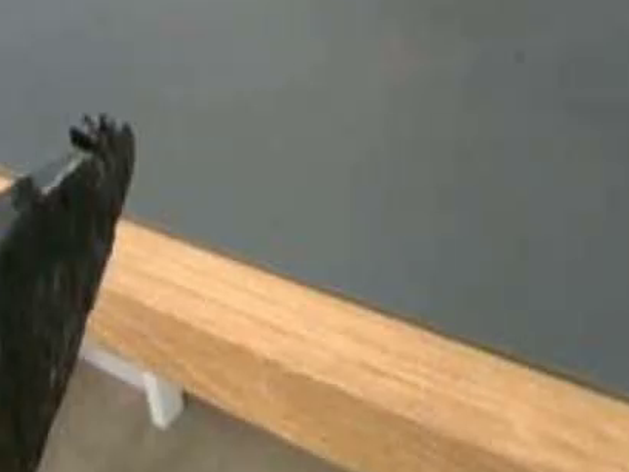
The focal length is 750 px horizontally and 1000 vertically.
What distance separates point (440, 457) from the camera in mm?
223

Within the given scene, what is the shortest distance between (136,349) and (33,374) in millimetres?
175

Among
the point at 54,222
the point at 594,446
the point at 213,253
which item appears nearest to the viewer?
the point at 54,222

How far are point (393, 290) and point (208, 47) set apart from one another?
214 millimetres

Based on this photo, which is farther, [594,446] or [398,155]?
[398,155]

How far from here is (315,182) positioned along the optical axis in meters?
0.315

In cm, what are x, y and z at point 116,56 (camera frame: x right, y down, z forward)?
(-11.2, -7.8, 43.3)

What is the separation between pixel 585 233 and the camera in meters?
0.271

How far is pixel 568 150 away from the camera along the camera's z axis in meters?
0.316

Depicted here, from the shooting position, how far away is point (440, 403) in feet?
0.736

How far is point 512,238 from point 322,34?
0.638 feet

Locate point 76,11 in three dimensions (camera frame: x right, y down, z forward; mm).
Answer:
(-154, -110, 496)

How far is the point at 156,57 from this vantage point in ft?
1.394

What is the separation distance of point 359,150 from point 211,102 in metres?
0.087

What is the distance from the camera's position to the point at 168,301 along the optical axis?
0.268 m

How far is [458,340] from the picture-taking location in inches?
9.51

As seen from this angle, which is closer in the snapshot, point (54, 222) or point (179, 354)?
point (54, 222)
